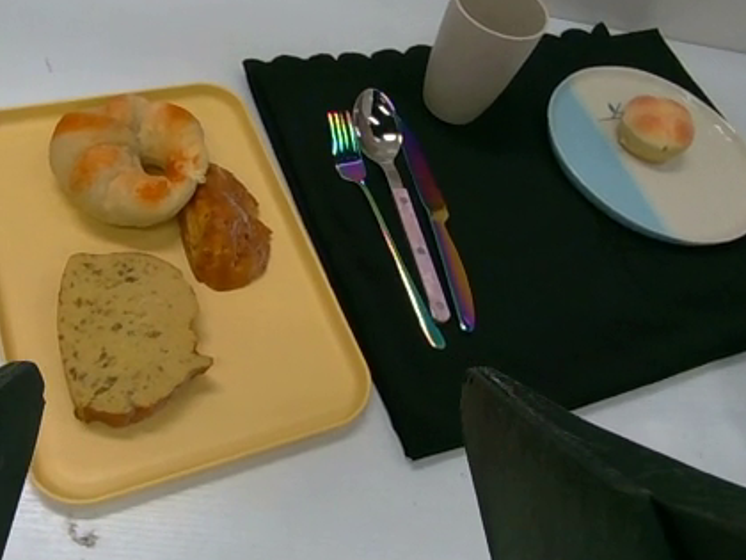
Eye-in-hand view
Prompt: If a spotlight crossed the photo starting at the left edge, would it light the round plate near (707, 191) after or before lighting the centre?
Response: after

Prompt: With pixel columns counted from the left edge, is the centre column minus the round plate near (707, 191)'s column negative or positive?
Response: negative

